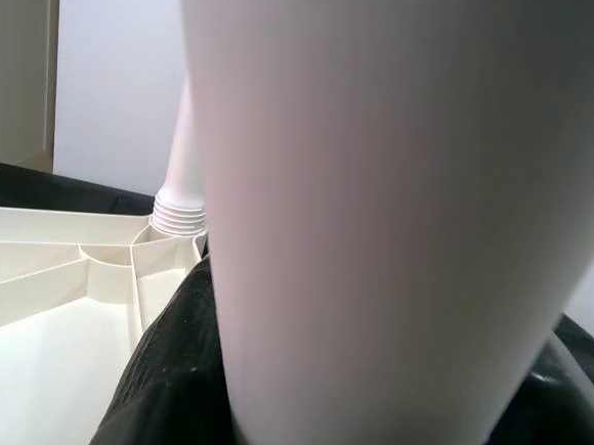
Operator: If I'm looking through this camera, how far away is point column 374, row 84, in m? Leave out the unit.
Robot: 0.04
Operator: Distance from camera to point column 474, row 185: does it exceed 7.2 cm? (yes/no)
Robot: no
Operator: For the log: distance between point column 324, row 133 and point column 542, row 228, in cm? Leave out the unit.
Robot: 3
